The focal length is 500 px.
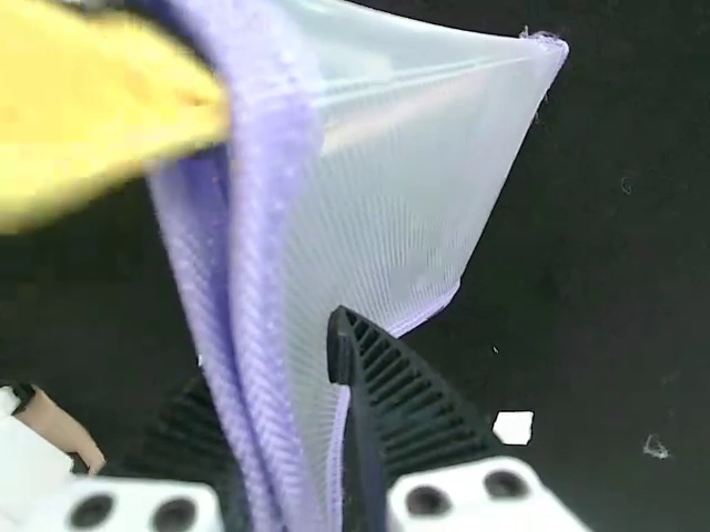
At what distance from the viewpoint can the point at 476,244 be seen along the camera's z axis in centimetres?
25.6

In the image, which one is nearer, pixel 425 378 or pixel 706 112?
pixel 425 378

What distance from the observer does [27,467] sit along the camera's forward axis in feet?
0.735

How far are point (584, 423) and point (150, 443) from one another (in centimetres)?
29.0

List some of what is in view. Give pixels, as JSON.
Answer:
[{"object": "pouch", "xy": [377, 188]}]

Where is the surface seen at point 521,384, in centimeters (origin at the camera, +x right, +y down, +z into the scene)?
(10.0, 7.1, 29.1)

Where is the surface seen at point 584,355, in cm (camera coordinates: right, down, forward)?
(13.4, 5.4, 28.8)

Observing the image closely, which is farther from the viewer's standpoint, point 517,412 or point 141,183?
point 517,412

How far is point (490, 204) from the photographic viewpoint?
0.246 metres

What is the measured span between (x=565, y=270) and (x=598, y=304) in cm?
3.0

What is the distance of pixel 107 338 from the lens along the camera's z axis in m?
0.249

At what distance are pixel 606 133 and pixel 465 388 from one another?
0.153 metres

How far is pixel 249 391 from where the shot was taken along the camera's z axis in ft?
0.311

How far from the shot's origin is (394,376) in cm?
10.6

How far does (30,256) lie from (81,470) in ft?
0.368

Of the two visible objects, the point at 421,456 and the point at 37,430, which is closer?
the point at 421,456

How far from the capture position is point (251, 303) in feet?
0.301

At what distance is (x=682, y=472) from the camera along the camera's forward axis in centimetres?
32.3
